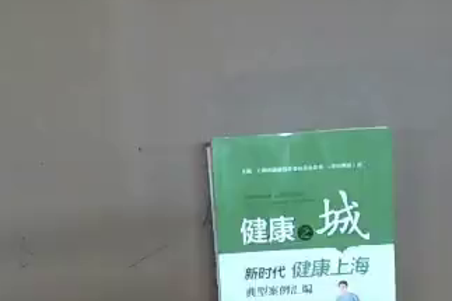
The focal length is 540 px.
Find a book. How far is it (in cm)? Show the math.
Position in the image: (304, 223)
Opposite edges: (216, 258), (394, 249)
Size in pixels = √((394 - 216)² + (258 - 249)²) = 178 px
Physical size ≈ 17.4 cm
Distance from the camera = focal length × physical size / size in pixels = 540 × 17.4 / 178 = 52.8 cm
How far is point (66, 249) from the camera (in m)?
0.57
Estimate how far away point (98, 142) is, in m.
0.56
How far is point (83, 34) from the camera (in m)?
0.55
